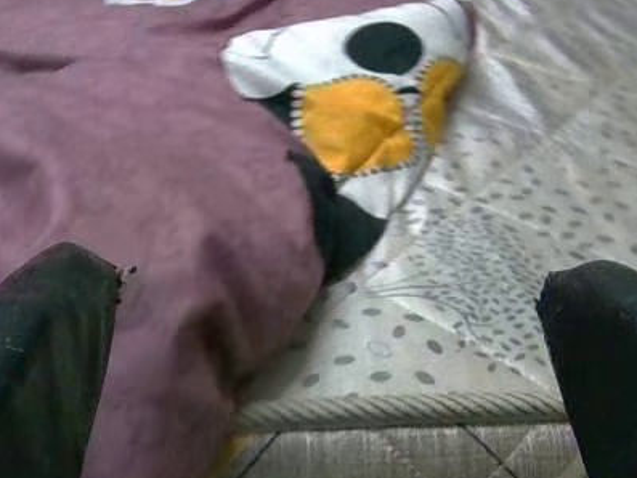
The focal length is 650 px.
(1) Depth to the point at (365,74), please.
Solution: 38.5 cm
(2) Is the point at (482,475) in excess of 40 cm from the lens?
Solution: No
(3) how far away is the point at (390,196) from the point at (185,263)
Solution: 19.1 cm
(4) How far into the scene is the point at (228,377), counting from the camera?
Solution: 22.1 cm
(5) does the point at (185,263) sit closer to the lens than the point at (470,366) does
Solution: Yes
